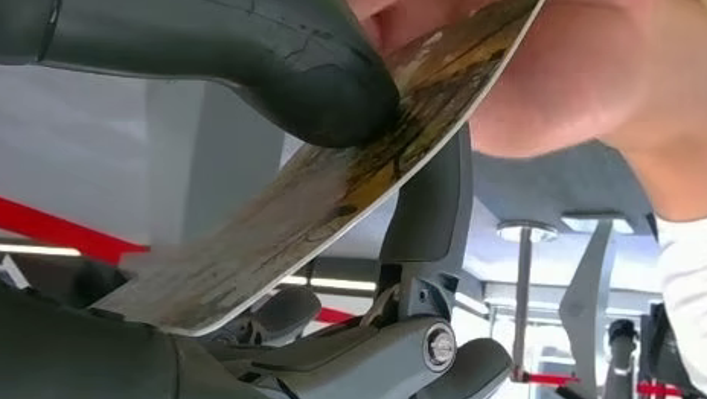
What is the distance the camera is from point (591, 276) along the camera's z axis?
302.9 centimetres

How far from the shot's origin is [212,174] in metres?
1.086

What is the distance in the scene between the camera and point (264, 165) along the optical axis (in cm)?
118.7

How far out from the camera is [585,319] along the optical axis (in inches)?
114.98
